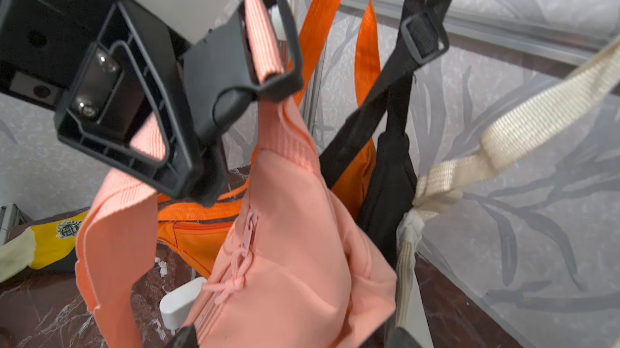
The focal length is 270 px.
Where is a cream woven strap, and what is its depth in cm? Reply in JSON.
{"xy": [548, 113], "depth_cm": 13.8}
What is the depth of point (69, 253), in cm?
45.9
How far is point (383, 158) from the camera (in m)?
0.274
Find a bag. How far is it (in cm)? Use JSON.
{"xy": [283, 264], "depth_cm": 16.5}
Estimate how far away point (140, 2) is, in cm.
11.6
